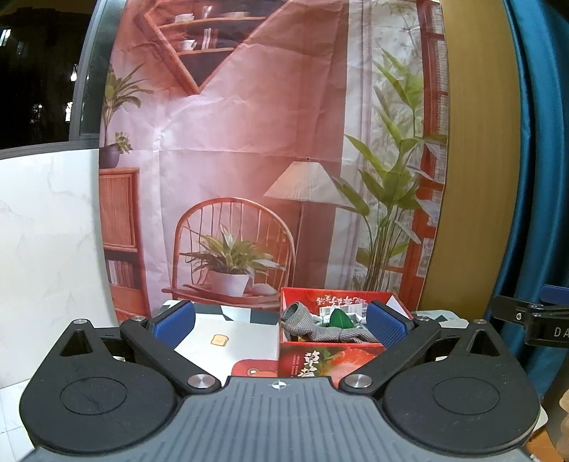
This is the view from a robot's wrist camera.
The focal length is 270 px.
In this picture, how far from the camera is point (x=436, y=293)?
A) 0.459 metres
B) 0.248 metres
C) 0.851 metres
Answer:
C)
So how far away from us is point (x=435, y=47) in this picture?
A) 0.637 metres
B) 1.124 metres
Answer:
A)
point (x=94, y=332) further from lens than point (x=339, y=243)
A) No
B) Yes
Answer:
A)
Estimate how far point (x=339, y=243) lies from point (x=142, y=190) in the physical scene.
A) 1.320 metres
B) 0.669 metres
Answer:
B)
Looking at this photo, what's the depth of point (x=142, y=190)?
A) 1.122 metres
B) 2.265 metres
C) 0.789 metres
D) 1.594 metres
Answer:
C)
Report the depth value at point (x=246, y=160).
A) 0.766 metres
B) 1.428 metres
C) 2.664 metres
D) 0.411 metres
Answer:
A)
For this image, determine the depth of point (x=317, y=240).
A) 1.474 metres
B) 0.468 metres
C) 0.830 metres
D) 0.263 metres
Answer:
C)
Point (x=317, y=240) to point (x=94, y=332), how far?
A) 0.778 metres
B) 0.478 metres
Answer:
A)
